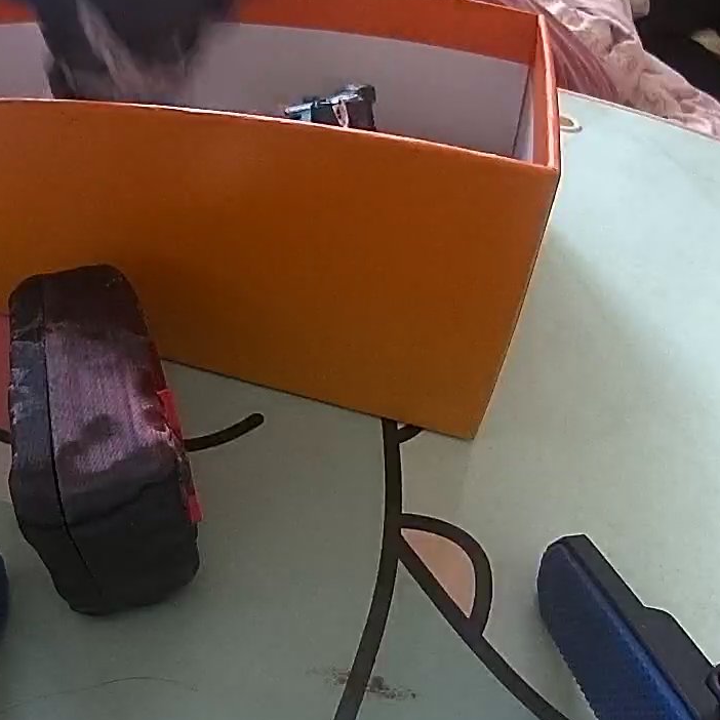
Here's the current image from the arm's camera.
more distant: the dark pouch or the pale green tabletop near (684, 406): The pale green tabletop
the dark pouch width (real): 0.026 metres
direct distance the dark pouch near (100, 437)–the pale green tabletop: 0.146 metres
